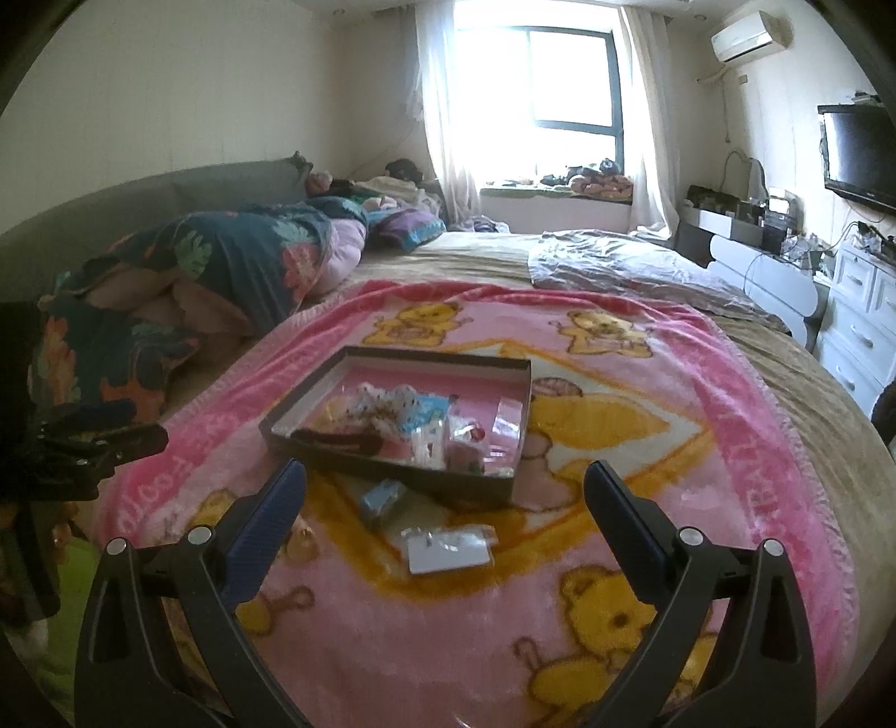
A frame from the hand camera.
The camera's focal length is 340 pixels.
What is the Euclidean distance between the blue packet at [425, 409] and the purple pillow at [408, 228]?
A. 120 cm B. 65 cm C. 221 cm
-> A.
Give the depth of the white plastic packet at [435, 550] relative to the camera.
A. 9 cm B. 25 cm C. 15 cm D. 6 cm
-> B.
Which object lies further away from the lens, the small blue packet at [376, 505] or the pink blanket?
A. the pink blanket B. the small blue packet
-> A.
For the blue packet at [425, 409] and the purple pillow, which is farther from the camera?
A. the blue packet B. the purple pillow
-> B.
